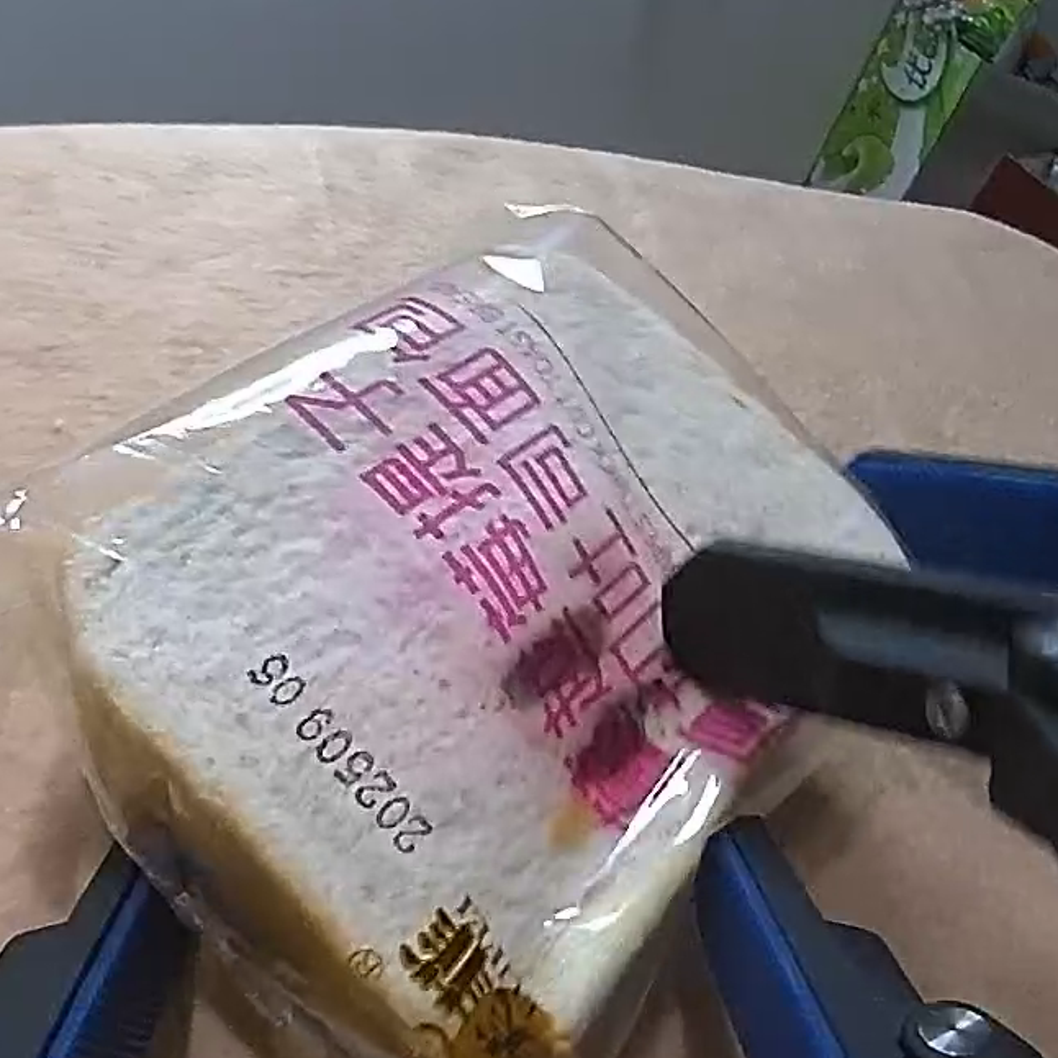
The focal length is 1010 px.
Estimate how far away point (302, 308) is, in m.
0.204
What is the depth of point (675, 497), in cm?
12.9
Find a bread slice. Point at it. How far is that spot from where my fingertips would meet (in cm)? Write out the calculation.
Where the fingertips would meet: pixel (443, 836), depth ≈ 13.1 cm
Bread slice: pixel (379, 693), depth ≈ 10.3 cm
Ahead = object depth - fingertip depth = 10.3 - 13.1 = -2.8 cm
Right of the fingertips ≈ -0.7 cm
Down from the fingertips ≈ -2.2 cm
Total distance = sqrt(ahead^2 + right^2 + down^2) = sqrt((-2.8)^2 + (-0.7)^2 + (-2.2)^2) = 3.6 cm
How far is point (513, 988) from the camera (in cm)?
9.5
